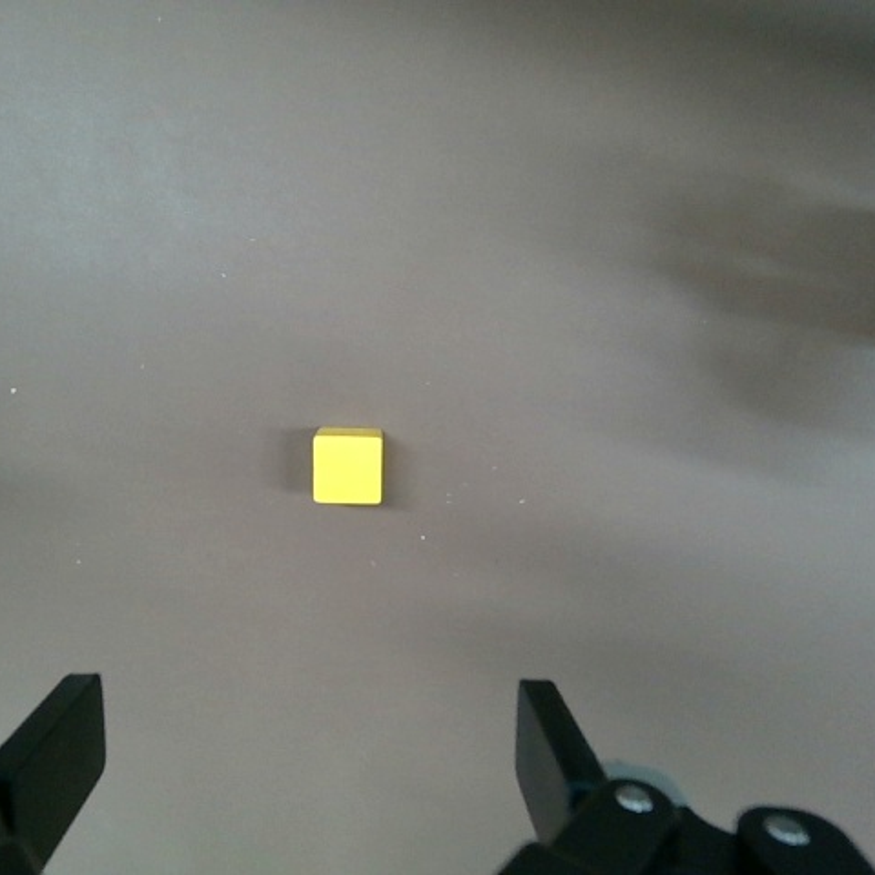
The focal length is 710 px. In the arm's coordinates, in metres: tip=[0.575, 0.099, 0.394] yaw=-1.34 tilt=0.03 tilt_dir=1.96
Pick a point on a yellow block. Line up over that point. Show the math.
Yellow block: pixel (349, 454)
Going straight down, the gripper lands at: (358, 462)
Offset right in the picture ~ -0.007 m
Offset up in the picture ~ 0.007 m
Picture right, in the arm's axes = (cos(yaw), sin(yaw)) = (cos(-1.34), sin(-1.34)) = (0.229, -0.973)
Picture up, in the arm's axes = (-sin(yaw), cos(yaw)) = (0.973, 0.229)
Move = offset right * picture right + offset up * picture up = -0.007 * (0.229, -0.973) + 0.007 * (0.973, 0.229) = (0.005, 0.008) m
Goal = tip + move = (0.575, 0.099) + (0.005, 0.008) = (0.580, 0.107) m
Distance to move = sqrt(0.005**2 + 0.008**2) = 0.009 m
Lined up before the move (within 0.02 m)? 0.009 < 0.02, so yes
